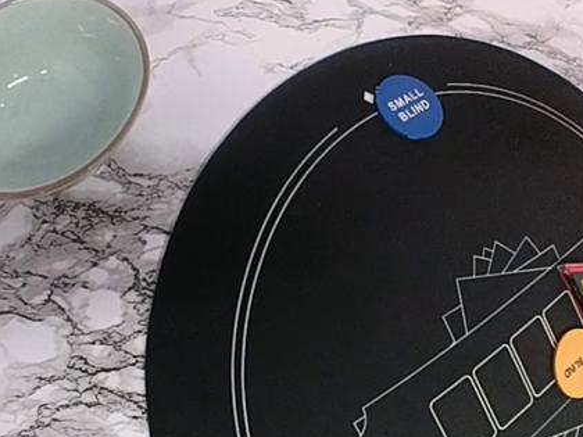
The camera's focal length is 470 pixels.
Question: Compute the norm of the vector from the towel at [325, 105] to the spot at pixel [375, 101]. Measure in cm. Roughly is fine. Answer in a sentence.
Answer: I'd need a view that shows the towel, and this one doesn't.

